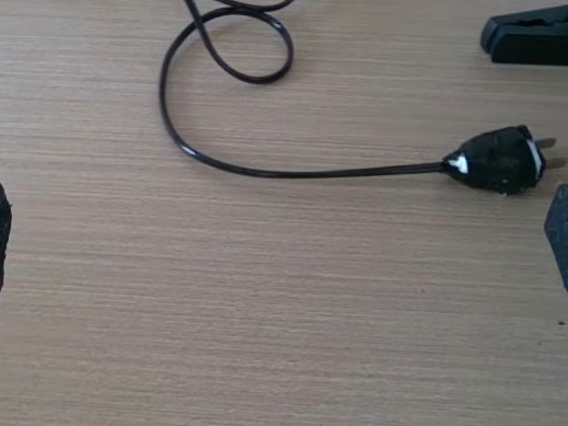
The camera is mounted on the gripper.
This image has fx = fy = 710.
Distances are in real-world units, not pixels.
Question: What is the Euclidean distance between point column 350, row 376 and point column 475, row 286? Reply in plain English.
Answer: Measured point to point, point column 350, row 376 and point column 475, row 286 are 7.4cm apart.

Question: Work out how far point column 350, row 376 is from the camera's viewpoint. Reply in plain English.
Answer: In camera coordinates, point column 350, row 376 has a depth of 29.2cm.

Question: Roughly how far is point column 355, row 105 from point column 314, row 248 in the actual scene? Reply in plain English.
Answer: Straight-line distance, point column 355, row 105 to point column 314, row 248: 9.5cm.

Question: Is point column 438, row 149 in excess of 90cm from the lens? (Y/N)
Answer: N

